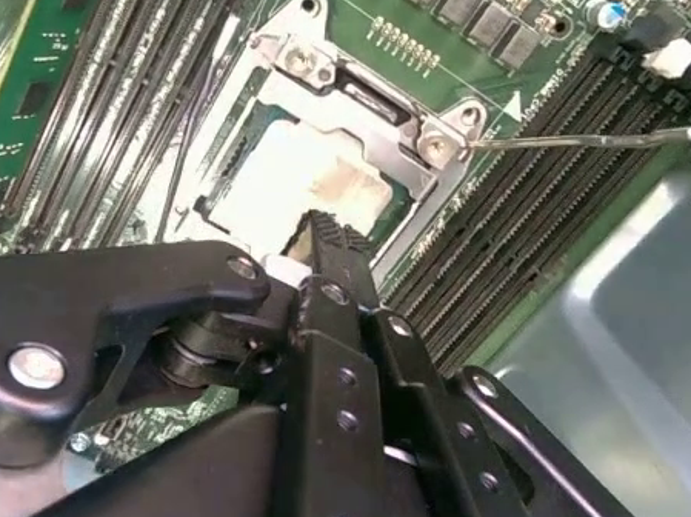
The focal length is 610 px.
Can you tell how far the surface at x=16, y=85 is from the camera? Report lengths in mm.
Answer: 145 millimeters
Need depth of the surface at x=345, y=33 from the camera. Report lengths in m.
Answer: 0.173 meters
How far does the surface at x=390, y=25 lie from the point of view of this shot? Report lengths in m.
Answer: 0.173 meters
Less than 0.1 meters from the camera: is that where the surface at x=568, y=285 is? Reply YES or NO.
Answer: NO
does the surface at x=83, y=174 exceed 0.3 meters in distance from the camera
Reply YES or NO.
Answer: NO
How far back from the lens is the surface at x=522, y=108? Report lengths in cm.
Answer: 18.6 centimeters
